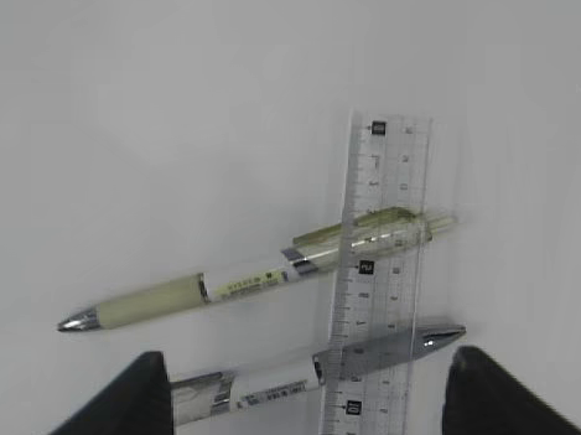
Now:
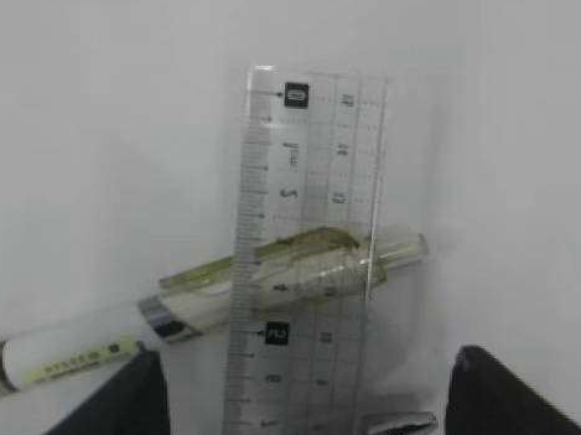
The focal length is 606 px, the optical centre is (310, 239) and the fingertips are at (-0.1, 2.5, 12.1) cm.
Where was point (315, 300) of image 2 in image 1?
[389, 248]
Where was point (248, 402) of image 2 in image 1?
[348, 309]
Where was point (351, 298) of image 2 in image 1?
[411, 248]
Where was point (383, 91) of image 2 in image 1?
[429, 125]
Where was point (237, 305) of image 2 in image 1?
[343, 250]
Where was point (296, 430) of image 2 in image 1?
[378, 327]
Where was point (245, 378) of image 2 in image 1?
[347, 294]
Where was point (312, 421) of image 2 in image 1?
[388, 323]
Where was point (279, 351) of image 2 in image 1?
[367, 278]
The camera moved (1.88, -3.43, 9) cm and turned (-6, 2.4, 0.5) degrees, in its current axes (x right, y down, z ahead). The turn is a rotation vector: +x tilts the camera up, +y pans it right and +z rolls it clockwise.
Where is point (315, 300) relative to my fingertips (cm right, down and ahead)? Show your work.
Match in image 1: (389, 248)
Lens distortion: small
Corrected for the turn = (389, 248) rotated by (6, -2.4, -0.5) degrees = (363, 184)
Disparity in y = 184 - 300 = -116 px
Pixels from centre = 184 - 239 = -55 px
Depth = (focal length × move down - pixels from centre × move ahead) / disparity = (606 × (-3.43) - (-55) × 9) / (-116) = (-2078.58 - (-495)) / (-116) = -1583.58 / (-116) = 13.7 cm
Right of the camera = (x - centre x) × depth / focal length = (315 - 310) × 13.7 / 606 = 0.1 cm
Down from the camera = (y - centre y) × depth / focal length = (300 - 239) × 13.7 / 606 = 1.4 cm
From the fingertips = (right, down, depth) - fingertips = (0.1, 1.4, 13.7) - (-0.1, 2.5, 12.1) = (0.2, -1.1, 1.6) cm
Between the fingers? no
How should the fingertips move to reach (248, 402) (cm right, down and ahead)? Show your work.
Match in image 1: (348, 309)
Lens distortion: small
Corrected for the turn = (348, 309) rotated by (6, -2.4, -0.5) degrees = (323, 245)
Disparity in y = 245 - 402 = -157 px
Pixels from centre = 245 - 239 = 6 px
Depth = (focal length × move down - pixels from centre × move ahead) / disparity = (606 × (-3.43) - 6 × 9) / (-157) = (-2078.58 - 54) / (-157) = -2132.58 / (-157) = 13.6 cm
Right of the camera = (x - centre x) × depth / focal length = (248 - 310) × 13.6 / 606 = -1.4 cm
Down from the camera = (y - centre y) × depth / focal length = (402 - 239) × 13.6 / 606 = 3.7 cm
From the fingertips = (right, down, depth) - fingertips = (-1.4, 3.7, 13.6) - (-0.1, 2.5, 12.1) = (-1.3, 1.2, 1.5) cm
Between the fingers? maybe
